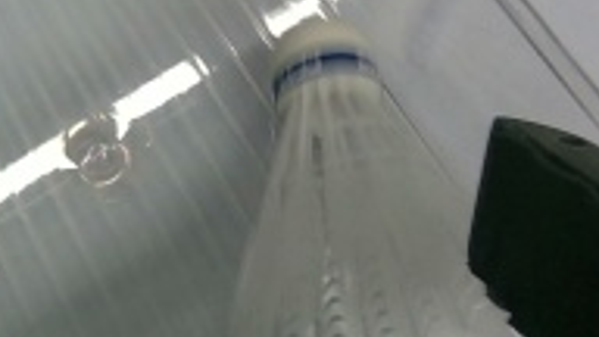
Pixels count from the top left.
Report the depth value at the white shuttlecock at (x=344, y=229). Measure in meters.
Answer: That's 0.181 m.
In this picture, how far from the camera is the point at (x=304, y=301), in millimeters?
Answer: Close to 177 mm.
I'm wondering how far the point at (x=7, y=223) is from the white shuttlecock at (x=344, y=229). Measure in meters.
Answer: About 0.091 m apart.
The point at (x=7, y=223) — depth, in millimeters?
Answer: Roughly 177 mm from the viewpoint.
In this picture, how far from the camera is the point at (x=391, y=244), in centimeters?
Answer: Approximately 18.1 cm.
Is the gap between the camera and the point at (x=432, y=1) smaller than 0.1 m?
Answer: No
